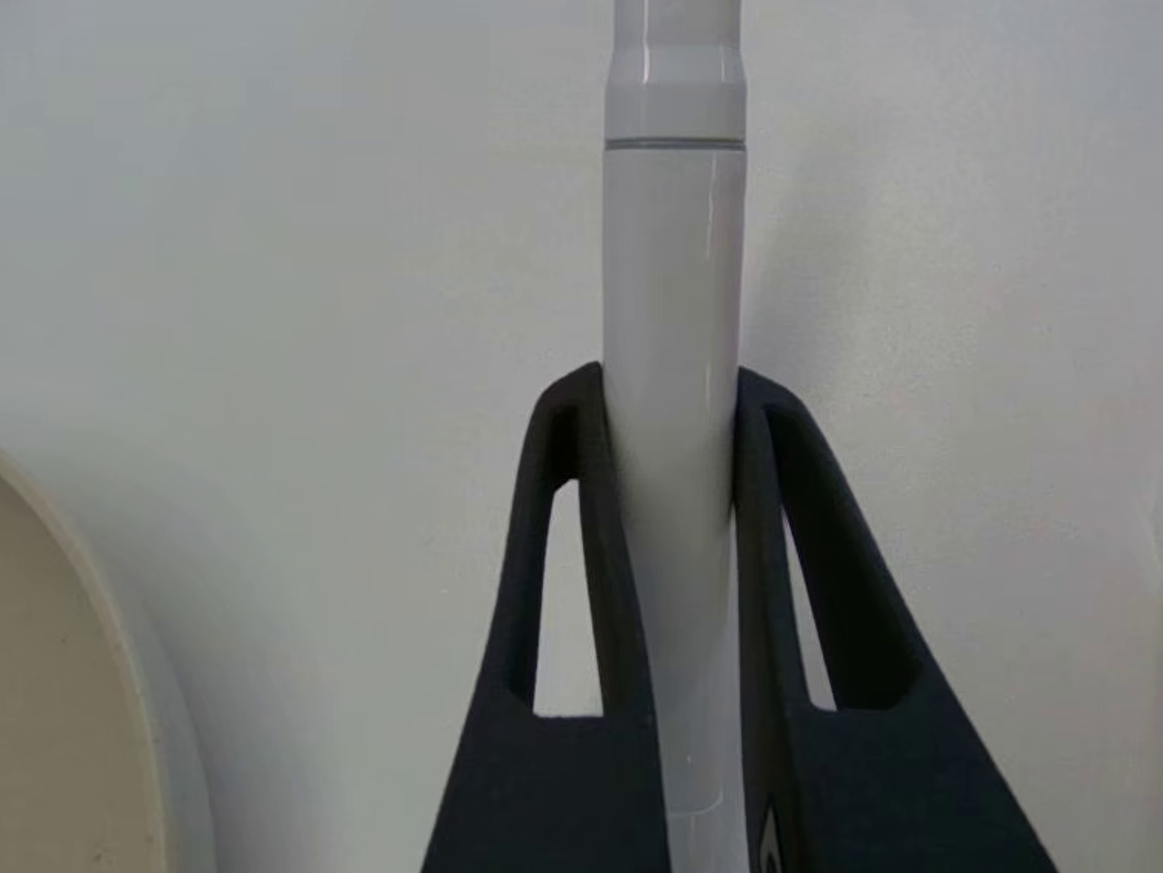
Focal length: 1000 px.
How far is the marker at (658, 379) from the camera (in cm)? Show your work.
Actual span ≈ 1.5 cm
Opposite edges: (605, 379), (736, 379)
Span in the image = 736 − 605 = 131 px
Depth = focal length × actual span ÷ span in the image = 1000 × 1.5 ÷ 131 = 11.5 cm
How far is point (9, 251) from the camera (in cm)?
24.1
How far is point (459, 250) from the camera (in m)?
0.21
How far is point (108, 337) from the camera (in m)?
0.22
